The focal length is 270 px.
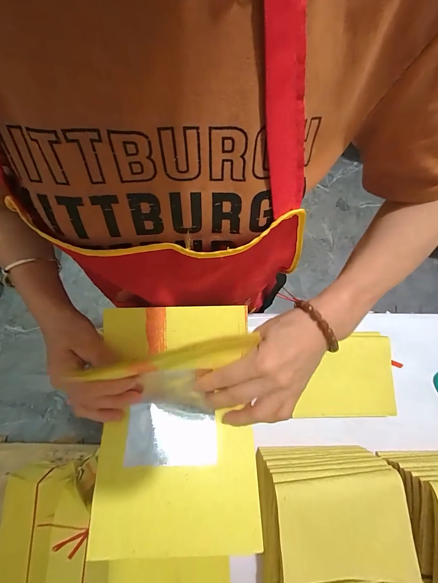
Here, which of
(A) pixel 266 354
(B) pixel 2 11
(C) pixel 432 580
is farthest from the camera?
(C) pixel 432 580

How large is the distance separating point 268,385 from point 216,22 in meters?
0.23

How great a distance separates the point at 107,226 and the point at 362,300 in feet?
0.75

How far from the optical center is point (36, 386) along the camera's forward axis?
4.132ft

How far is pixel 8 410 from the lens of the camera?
1.22 metres

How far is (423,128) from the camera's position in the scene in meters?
0.19

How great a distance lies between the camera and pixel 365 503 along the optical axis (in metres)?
0.32

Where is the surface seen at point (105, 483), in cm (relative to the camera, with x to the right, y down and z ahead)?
(-10.7, 18.1, 25.4)

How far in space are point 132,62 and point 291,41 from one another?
7.4 cm

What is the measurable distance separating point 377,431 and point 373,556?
361 mm

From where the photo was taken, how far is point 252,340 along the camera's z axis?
230mm

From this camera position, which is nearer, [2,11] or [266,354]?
[2,11]

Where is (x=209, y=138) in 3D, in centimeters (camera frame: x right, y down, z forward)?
(-0.5, -8.7, 15.3)

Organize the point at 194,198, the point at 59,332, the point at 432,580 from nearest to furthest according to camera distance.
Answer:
the point at 194,198
the point at 59,332
the point at 432,580

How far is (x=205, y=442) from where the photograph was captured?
0.907 feet

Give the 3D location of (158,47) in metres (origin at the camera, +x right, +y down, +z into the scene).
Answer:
(-0.027, -0.108, 0.119)

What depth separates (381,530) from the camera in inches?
12.47

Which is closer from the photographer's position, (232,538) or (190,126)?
(190,126)

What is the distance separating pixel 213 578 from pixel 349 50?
22.70 inches

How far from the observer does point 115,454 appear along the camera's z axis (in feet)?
0.87

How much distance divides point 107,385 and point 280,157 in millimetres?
241

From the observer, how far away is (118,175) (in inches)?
6.37

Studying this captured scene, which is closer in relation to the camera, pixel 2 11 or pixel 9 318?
pixel 2 11
